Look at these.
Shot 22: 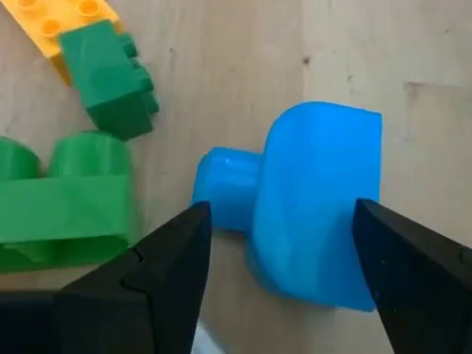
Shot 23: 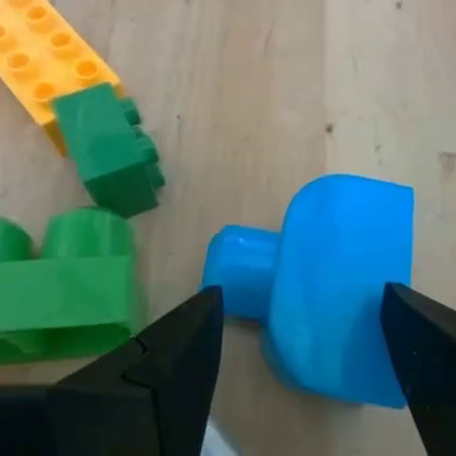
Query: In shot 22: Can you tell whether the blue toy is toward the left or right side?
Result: right
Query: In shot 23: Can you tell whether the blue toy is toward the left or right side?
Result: right
